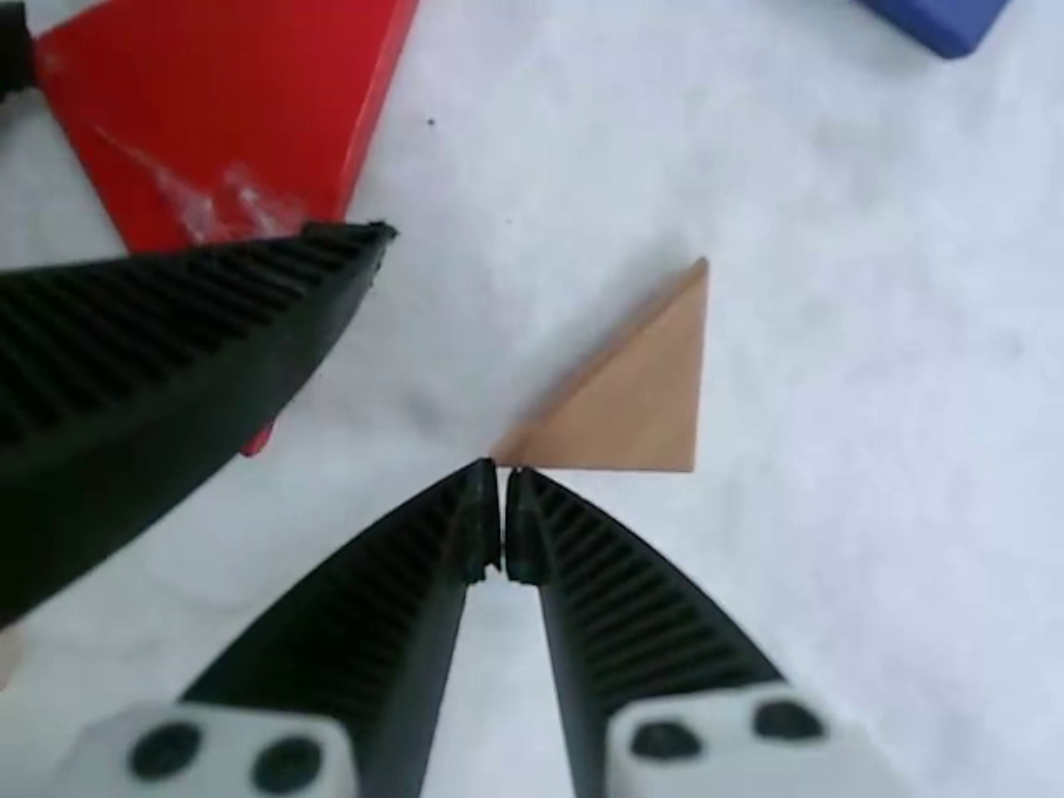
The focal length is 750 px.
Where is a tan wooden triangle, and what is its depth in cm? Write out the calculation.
Position in the image: (632, 401)
Edges: (594, 353), (694, 464)
Size in the image = √((694 - 594)² + (464 - 353)²) = 149 px
True size ≈ 2.7 cm
Distance = focal length × true size / size in the image = 750 × 2.7 / 149 = 13.6 cm
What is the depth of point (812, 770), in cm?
7.1
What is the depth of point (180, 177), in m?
0.127
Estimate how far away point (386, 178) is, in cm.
13.3
